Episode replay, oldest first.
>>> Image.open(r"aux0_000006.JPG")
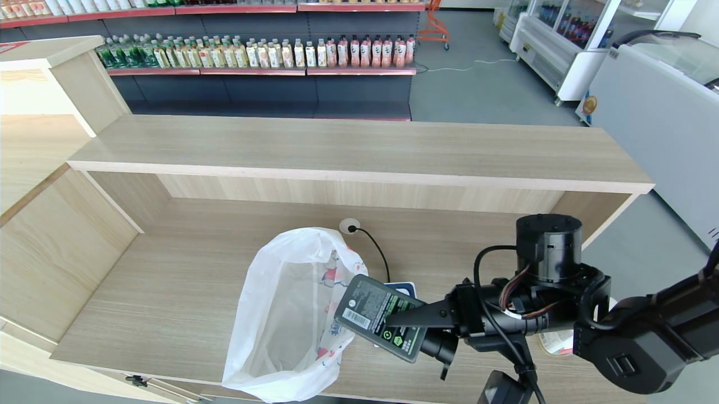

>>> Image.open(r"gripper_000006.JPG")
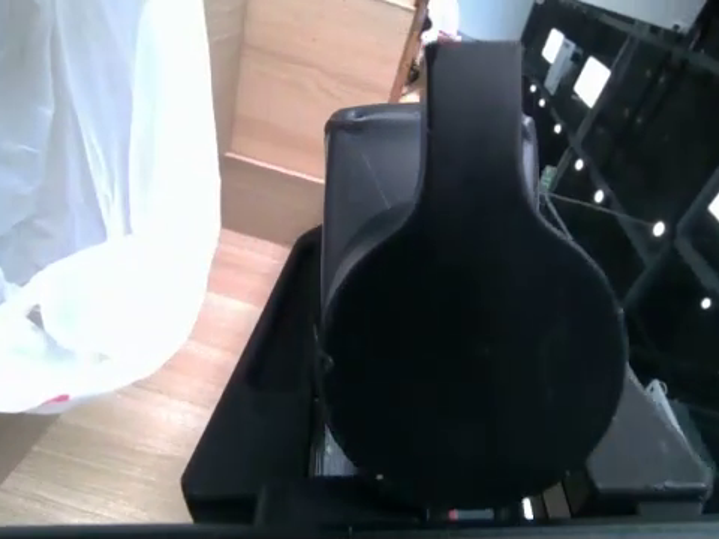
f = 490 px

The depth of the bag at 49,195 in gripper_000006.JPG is 374 millimetres.
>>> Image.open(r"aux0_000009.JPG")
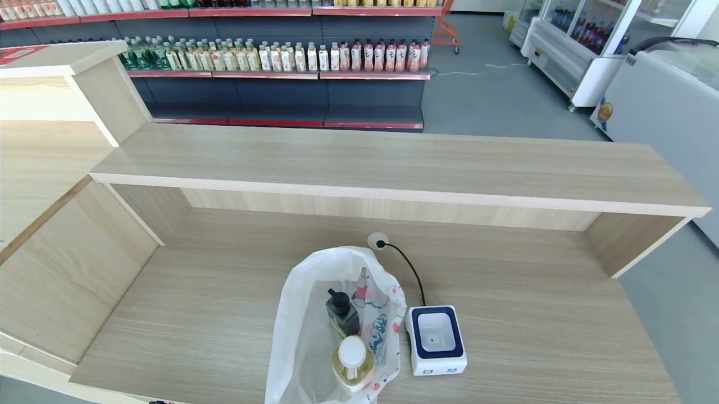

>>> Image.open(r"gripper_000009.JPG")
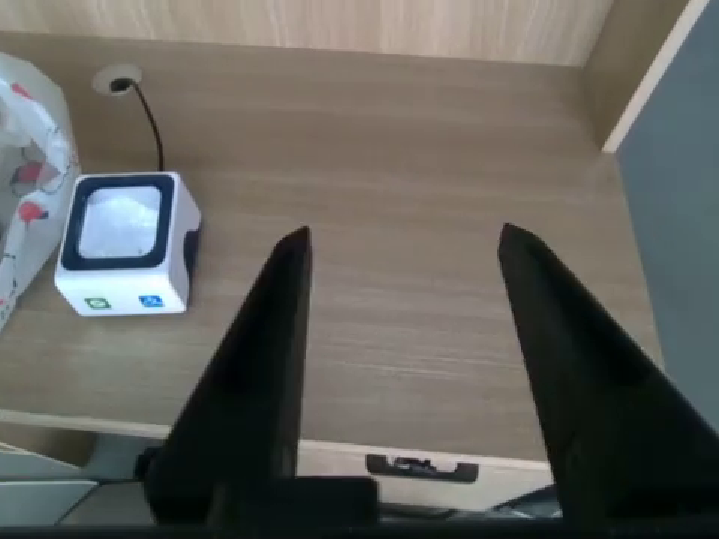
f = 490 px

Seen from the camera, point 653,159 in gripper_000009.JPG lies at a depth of 1532 millimetres.
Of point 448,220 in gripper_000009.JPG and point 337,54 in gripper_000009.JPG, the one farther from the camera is point 337,54 in gripper_000009.JPG.
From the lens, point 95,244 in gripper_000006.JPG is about 396 millimetres away.
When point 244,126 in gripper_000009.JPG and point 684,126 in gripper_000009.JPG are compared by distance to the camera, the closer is point 244,126 in gripper_000009.JPG.
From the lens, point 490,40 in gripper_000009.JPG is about 578 millimetres away.
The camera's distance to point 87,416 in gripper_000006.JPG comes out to 529 millimetres.
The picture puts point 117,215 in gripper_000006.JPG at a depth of 388 millimetres.
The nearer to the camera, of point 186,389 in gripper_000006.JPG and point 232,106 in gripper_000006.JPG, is point 186,389 in gripper_000006.JPG.
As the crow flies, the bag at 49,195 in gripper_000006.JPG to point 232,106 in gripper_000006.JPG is 457 millimetres.
